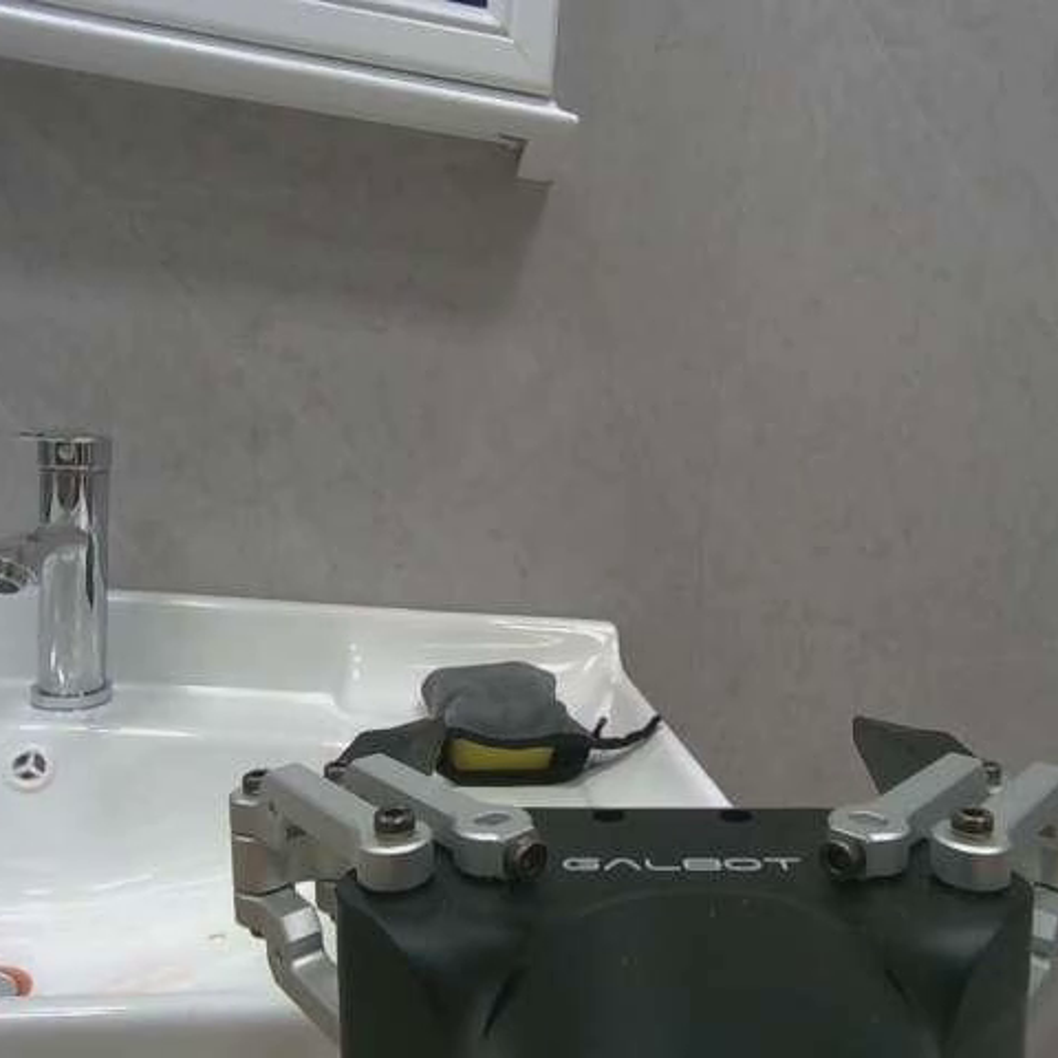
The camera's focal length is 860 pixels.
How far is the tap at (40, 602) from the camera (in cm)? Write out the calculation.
True size ≈ 19.2 cm
Opposite edges: (39, 433), (41, 706)
Apparent size = √((41 - 39)² + (706 - 433)²) = 273 px
Depth = focal length × true size / apparent size = 860 × 19.2 / 273 = 60.5 cm
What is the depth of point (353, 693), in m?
0.67
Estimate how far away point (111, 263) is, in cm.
65.4
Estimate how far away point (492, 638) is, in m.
0.71
